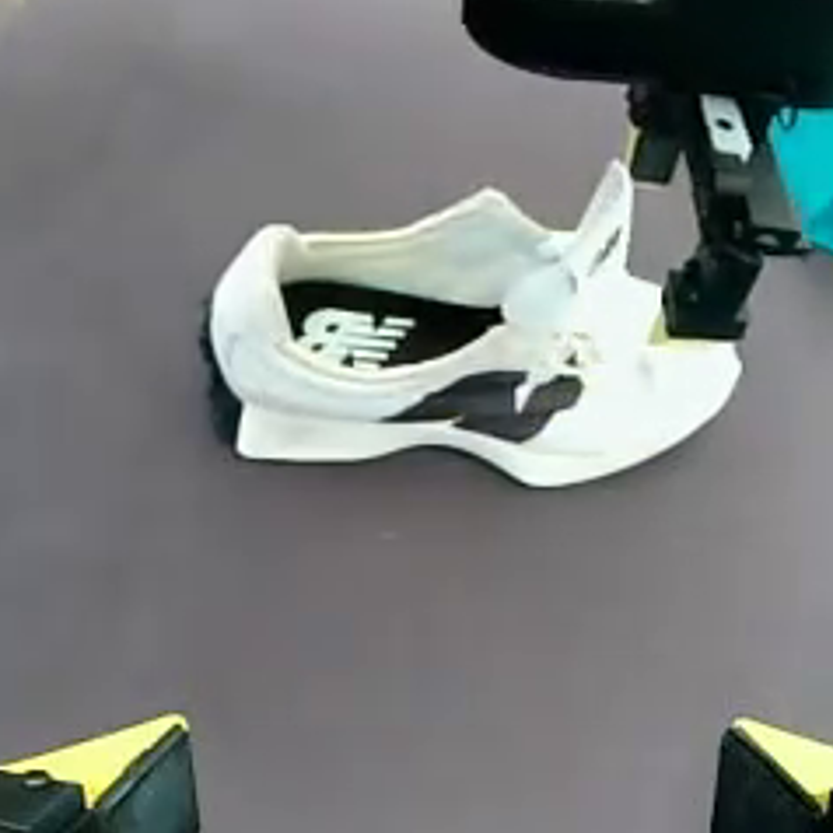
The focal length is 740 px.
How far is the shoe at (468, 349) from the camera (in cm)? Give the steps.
True size ≈ 13.0 cm
Edges: (445, 213), (489, 464)
Size in the image = sqrt((489 - 445)^2 + (464 - 213)^2) = 255 px
Depth = focal length * true size / size in the image = 740 * 13.0 / 255 = 37.7 cm
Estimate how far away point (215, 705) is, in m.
0.328
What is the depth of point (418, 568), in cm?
37.3
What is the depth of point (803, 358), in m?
0.484
